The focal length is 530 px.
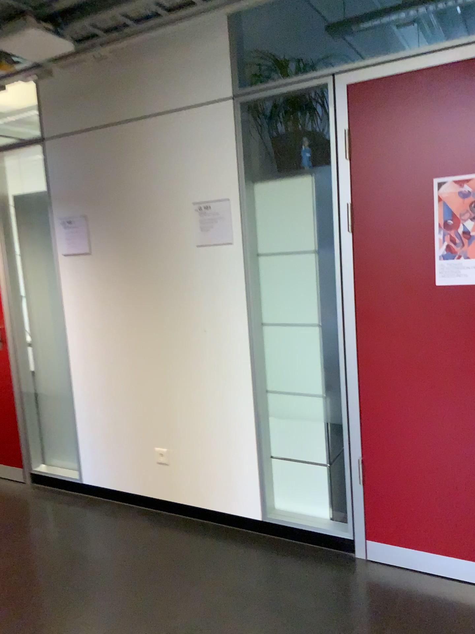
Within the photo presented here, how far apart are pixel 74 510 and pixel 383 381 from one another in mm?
1965

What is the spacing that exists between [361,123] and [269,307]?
37.2 inches

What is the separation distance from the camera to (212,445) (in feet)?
9.10

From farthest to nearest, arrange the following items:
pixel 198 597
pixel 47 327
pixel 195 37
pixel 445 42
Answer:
pixel 47 327 → pixel 195 37 → pixel 198 597 → pixel 445 42

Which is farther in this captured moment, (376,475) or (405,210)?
(376,475)

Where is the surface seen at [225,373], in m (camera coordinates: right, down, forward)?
(-0.06, 0.32, 2.67)

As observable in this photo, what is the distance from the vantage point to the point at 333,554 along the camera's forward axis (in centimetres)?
247

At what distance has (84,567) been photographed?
2.51 meters

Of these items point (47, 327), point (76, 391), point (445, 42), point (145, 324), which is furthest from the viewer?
point (47, 327)

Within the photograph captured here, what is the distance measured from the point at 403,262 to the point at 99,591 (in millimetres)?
1935

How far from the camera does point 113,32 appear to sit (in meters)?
2.06

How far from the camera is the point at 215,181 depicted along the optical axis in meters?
2.54

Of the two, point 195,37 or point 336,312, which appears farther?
point 195,37

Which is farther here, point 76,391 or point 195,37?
point 76,391

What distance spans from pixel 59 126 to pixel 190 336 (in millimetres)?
1405

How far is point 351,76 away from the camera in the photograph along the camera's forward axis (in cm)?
213

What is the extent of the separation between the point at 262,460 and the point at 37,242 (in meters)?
1.97

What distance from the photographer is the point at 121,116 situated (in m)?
2.76

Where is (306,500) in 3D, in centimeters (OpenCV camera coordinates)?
(36, 96, 267)

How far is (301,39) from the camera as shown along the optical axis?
294 cm

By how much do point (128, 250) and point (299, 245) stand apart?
95 cm

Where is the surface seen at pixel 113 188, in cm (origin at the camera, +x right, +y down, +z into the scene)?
(-66, -66, 284)

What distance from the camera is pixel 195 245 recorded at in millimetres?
2645
